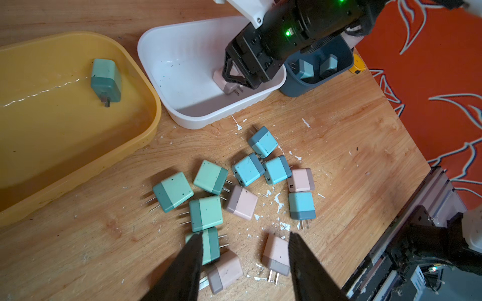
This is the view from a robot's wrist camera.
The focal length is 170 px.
the mint green plug at (212, 244) is the destination; in depth from the camera, the dark blue bin at (300, 88) goes closer
If the outer pink plug at (276, 251) were picked up and set down at the yellow bin at (78, 145), it would have traveled across the image to the left.
For the dark blue bin at (300, 88) to get to the yellow bin at (78, 145), it must be dragged across the image to the left.
Since the mint green plug at (212, 244) won't move, the yellow bin at (78, 145) must go to the right in the image to meet it.
The way the yellow bin at (78, 145) must go, vertically in the frame, to land at the outer pink plug at (276, 251) is down.
With the yellow bin at (78, 145) as the reference, the loose plugs at (248, 169) lies to the right in the picture.
Pushing the dark blue bin at (300, 88) to the yellow bin at (78, 145) moves it, in depth from the camera, closer
The mint green plug at (212, 244) is the target; the vertical direction the dark blue bin at (300, 88) needs to travel in the image is down.
